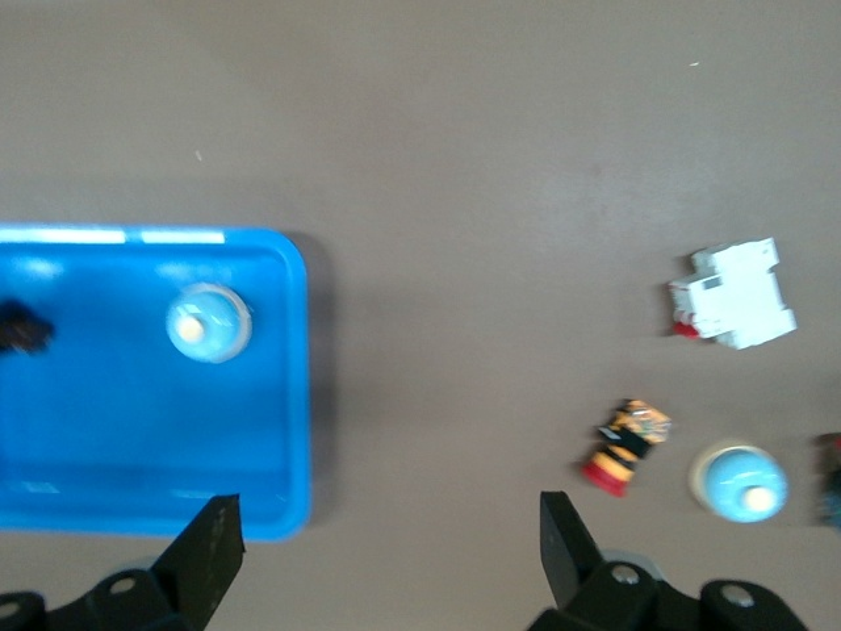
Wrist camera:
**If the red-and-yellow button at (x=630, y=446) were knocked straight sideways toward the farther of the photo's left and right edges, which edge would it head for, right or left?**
Left

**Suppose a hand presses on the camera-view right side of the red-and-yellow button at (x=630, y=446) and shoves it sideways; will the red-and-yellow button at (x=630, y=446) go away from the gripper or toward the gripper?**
Toward the gripper

